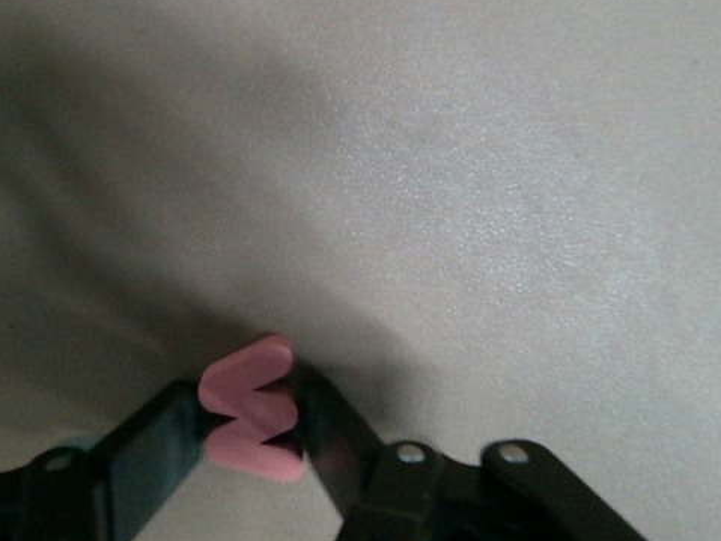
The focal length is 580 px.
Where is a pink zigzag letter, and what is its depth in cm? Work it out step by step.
Pixel: (250, 413)
Edge pixels: (243, 348), (256, 474)
Size in the image = √((256 - 243)² + (474 - 348)²) = 127 px
Physical size ≈ 3.2 cm
Distance from the camera = focal length × physical size / size in the image = 580 × 3.2 / 127 = 14.6 cm
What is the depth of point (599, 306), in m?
0.15
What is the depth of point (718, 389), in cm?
15.3
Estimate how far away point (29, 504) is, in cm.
9.6
